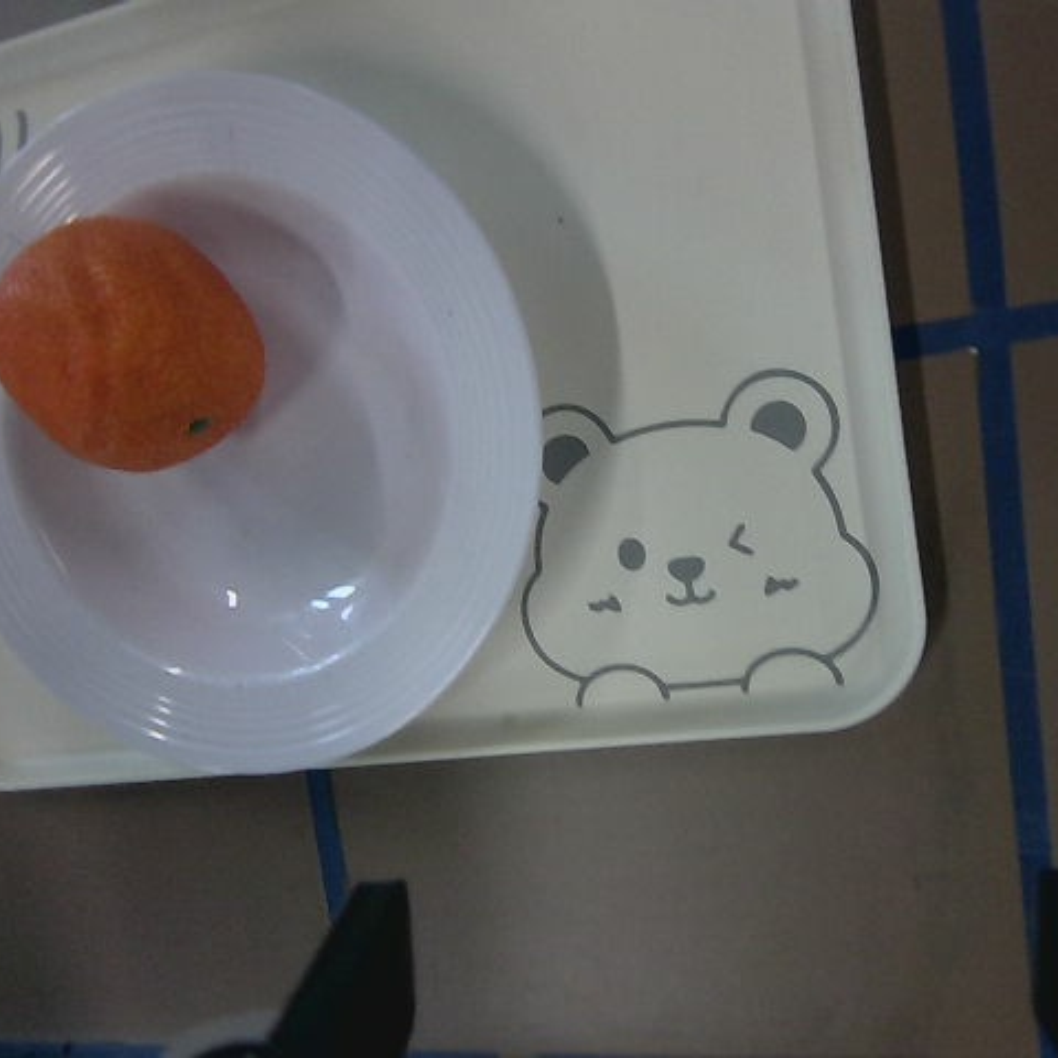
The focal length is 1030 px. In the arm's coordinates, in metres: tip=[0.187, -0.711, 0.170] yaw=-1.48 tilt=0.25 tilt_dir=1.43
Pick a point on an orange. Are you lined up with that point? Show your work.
Orange: pixel (122, 340)
Spot straight below the gripper: (808, 681)
Error right in the picture: about -0.181 m
Error up in the picture: about 0.107 m
Picture right, in the arm's axes = (cos(yaw), sin(yaw)) = (cos(-1.48), sin(-1.48)) = (0.091, -0.996)
Picture up, in the arm's axes = (-sin(yaw), cos(yaw)) = (0.996, 0.091)
Move = error right * picture right + error up * picture up = -0.181 * (0.091, -0.996) + 0.107 * (0.996, 0.091) = (0.090, 0.190) m
Target = tip + move = (0.187, -0.711) + (0.090, 0.190) = (0.277, -0.521) m
Distance to move = sqrt(0.090^2 + 0.190^2) = 0.210 m
Lined up (within 0.02 m)? 0.210 >= 0.02, so no
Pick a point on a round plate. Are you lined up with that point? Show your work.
Round plate: pixel (261, 605)
Spot straight below the gripper: (808, 681)
Error right in the picture: about -0.192 m
Error up in the picture: about 0.023 m
Picture right, in the arm's axes = (cos(yaw), sin(yaw)) = (cos(-1.48), sin(-1.48)) = (0.091, -0.996)
Picture up, in the arm's axes = (-sin(yaw), cos(yaw)) = (0.996, 0.091)
Move = error right * picture right + error up * picture up = -0.192 * (0.091, -0.996) + 0.023 * (0.996, 0.091) = (0.005, 0.193) m
Target = tip + move = (0.187, -0.711) + (0.005, 0.193) = (0.192, -0.518) m
Distance to move = sqrt(0.005^2 + 0.193^2) = 0.193 m
Lined up (within 0.02 m)? 0.193 >= 0.02, so no
